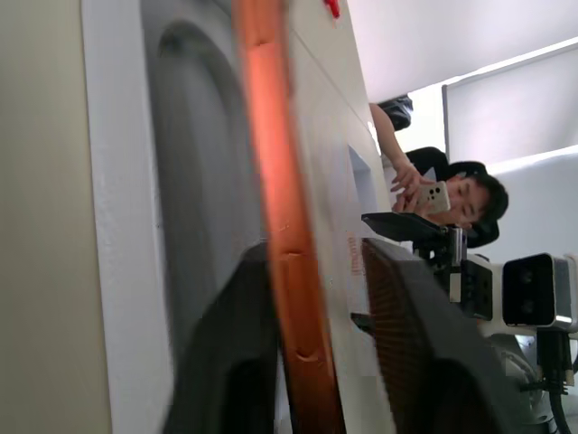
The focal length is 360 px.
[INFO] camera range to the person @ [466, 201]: 1058 millimeters
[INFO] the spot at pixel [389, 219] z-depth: 237 millimeters
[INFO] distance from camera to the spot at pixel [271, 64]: 69 millimeters
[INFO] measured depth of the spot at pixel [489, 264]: 242 millimeters
